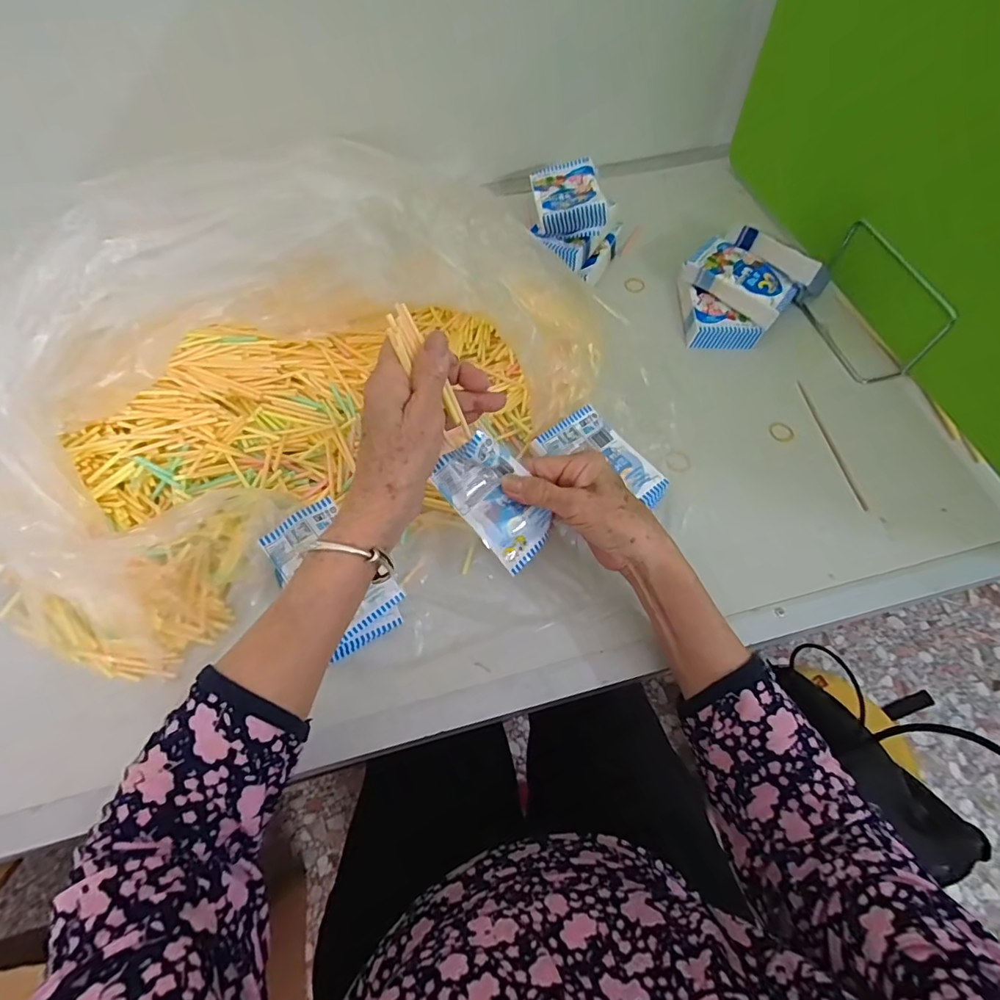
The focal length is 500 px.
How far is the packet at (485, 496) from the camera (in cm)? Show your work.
Edge pixels: (453, 448), (540, 549)
Real size ≈ 9.8 cm
Size in pixels = √((540 - 453)² + (549 - 448)²) = 133 px
Distance = focal length · real size / size in pixels = 500 · 9.8 / 133 = 36.8 cm
